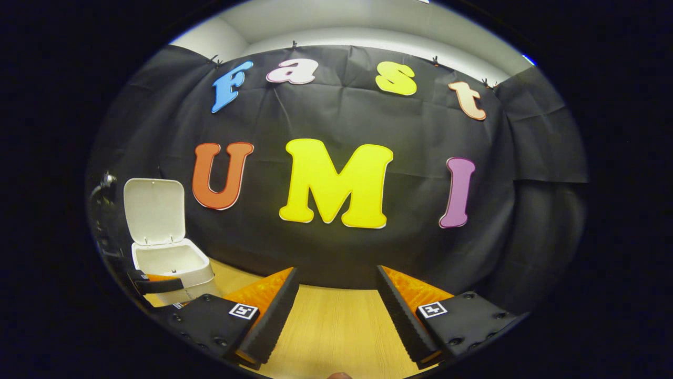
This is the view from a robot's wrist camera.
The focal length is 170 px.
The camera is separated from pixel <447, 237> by 622 millimetres.
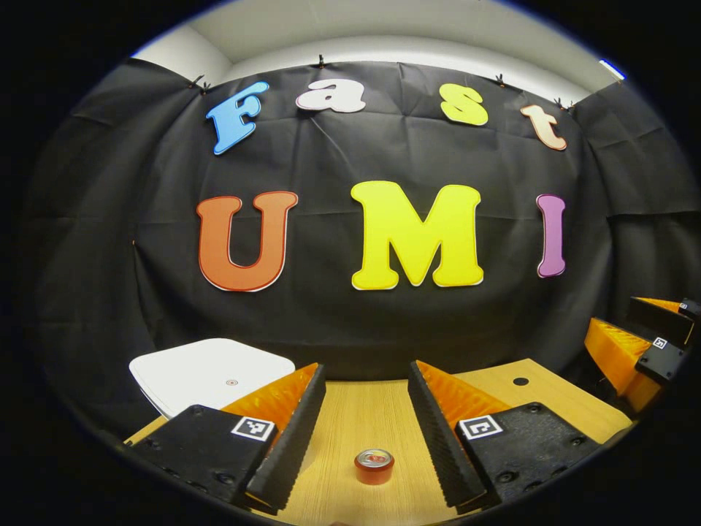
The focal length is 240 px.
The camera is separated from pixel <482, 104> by 570 millimetres.
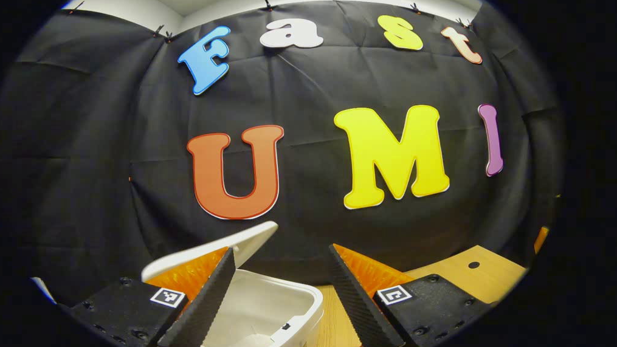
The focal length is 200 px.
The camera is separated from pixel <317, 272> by 504 millimetres.
